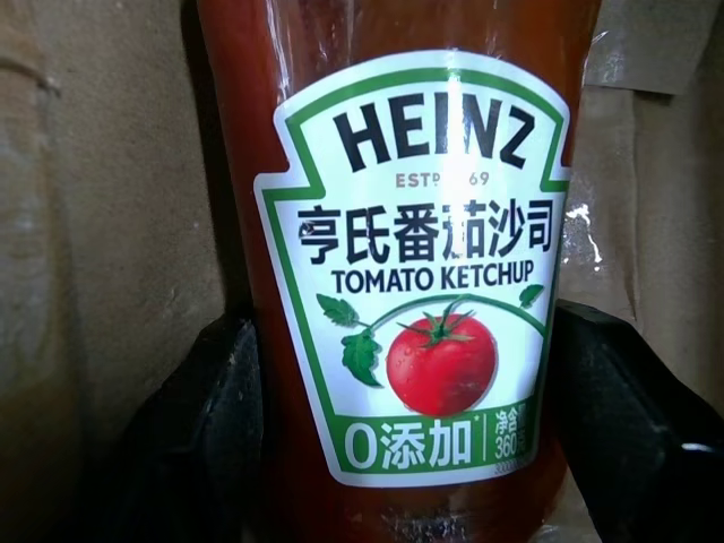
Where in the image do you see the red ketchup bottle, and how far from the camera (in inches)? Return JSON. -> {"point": [420, 283], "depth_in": 2.7}
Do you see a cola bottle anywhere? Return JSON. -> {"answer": false}
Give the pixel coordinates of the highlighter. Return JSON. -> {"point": null}
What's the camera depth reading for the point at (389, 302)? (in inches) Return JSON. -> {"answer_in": 2.7}
